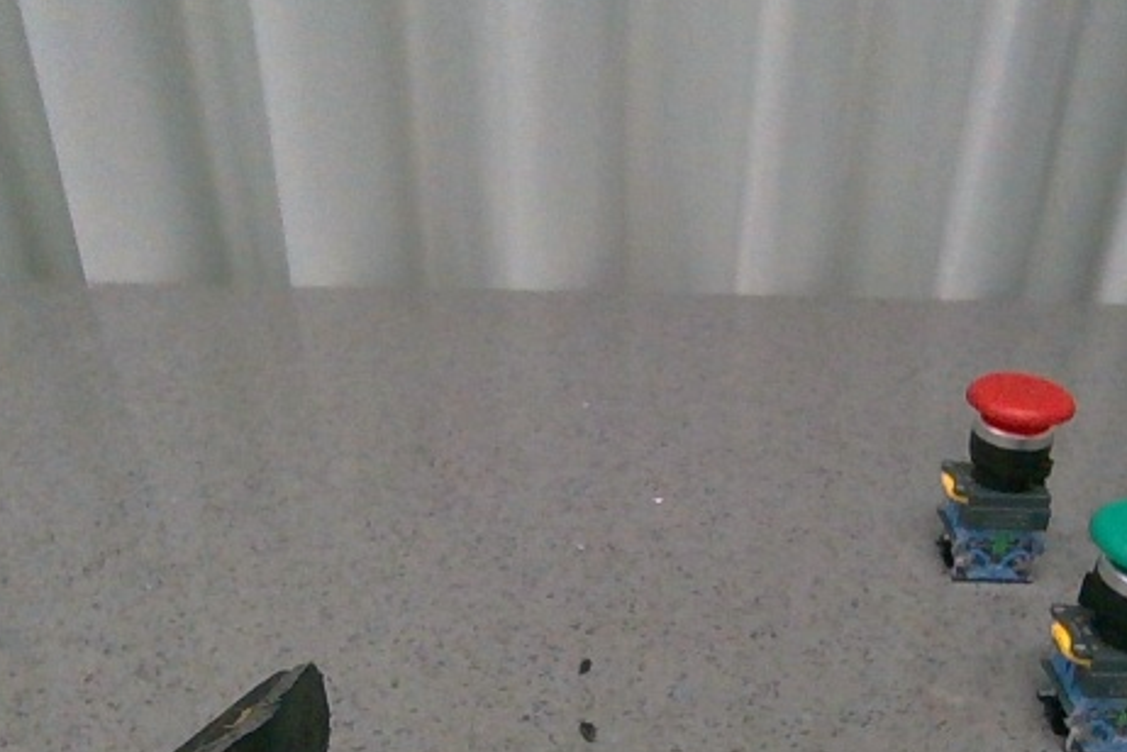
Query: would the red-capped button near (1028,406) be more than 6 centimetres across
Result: nope
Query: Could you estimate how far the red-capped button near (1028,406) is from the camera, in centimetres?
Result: Looks like 35.0 centimetres.
